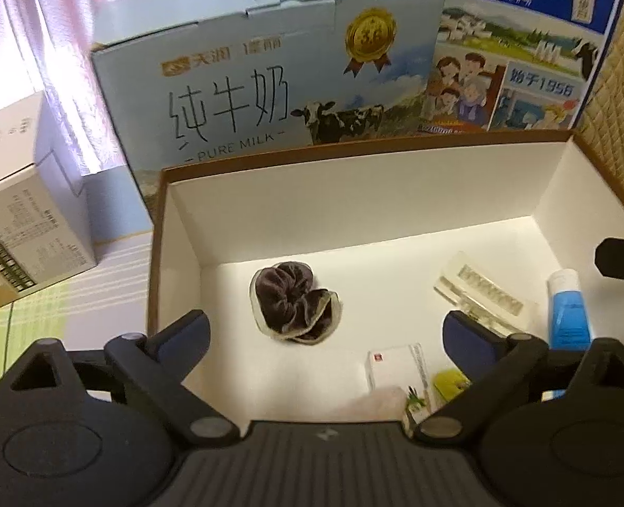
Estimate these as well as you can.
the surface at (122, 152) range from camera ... 25.6cm
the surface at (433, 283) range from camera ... 32.8cm
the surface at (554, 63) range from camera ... 31.4cm
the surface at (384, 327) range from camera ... 30.6cm
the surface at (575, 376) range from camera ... 6.9cm
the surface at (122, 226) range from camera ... 36.7cm
